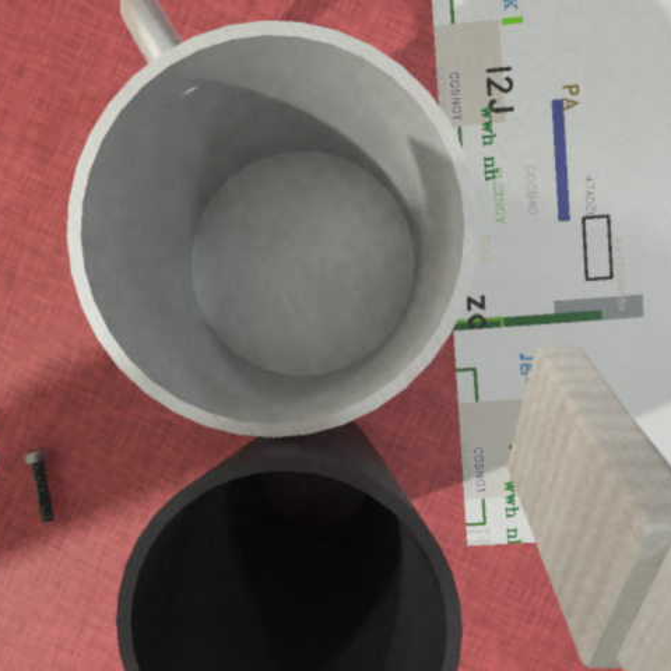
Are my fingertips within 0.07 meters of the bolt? No
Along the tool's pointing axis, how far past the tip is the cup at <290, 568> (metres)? 0.058
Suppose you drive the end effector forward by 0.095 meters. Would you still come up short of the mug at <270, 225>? Yes
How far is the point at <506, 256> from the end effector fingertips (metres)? 0.162
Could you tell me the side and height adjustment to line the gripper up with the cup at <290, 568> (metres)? 0.000 to the right / 0.113 down
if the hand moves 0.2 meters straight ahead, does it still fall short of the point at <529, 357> No
